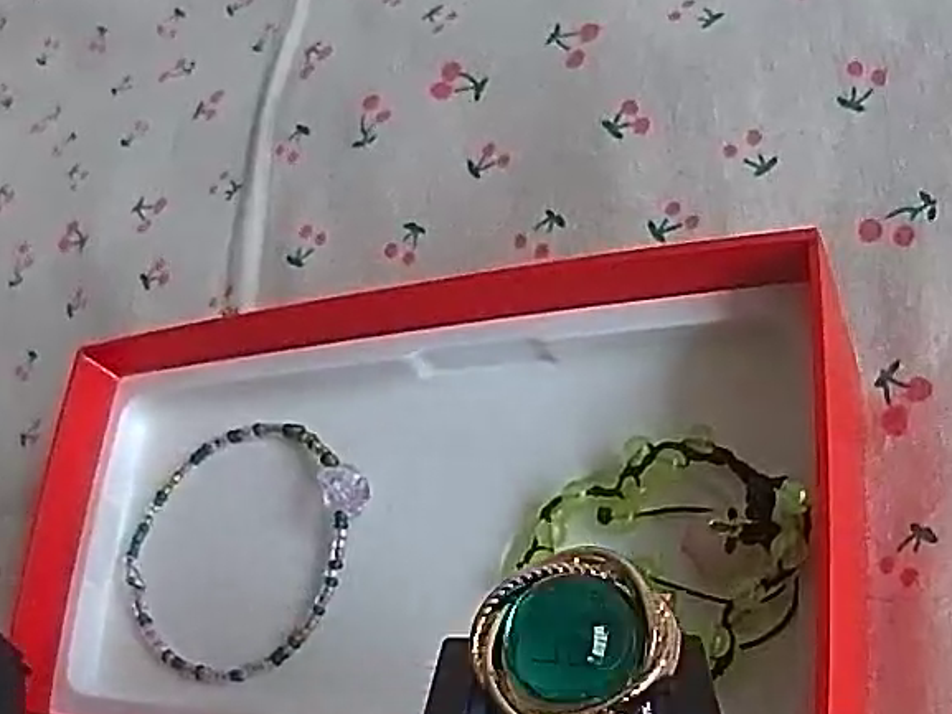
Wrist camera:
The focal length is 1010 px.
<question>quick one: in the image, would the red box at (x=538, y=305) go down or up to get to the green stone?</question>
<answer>down</answer>
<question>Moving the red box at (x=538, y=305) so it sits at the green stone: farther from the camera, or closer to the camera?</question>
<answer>closer</answer>
